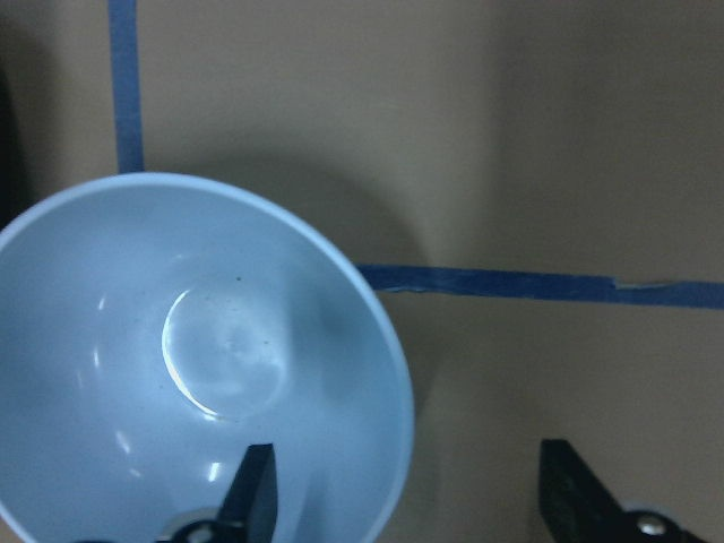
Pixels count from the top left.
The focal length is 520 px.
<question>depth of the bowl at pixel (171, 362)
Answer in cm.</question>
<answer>About 19.8 cm</answer>
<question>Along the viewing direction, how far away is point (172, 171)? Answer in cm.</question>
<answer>About 19.0 cm</answer>
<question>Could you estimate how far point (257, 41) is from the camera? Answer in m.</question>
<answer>About 0.180 m</answer>
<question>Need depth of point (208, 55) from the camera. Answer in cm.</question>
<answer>About 18.2 cm</answer>
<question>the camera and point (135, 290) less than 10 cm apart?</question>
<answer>No</answer>
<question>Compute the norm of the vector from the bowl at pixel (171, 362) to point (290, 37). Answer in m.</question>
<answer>About 0.125 m</answer>
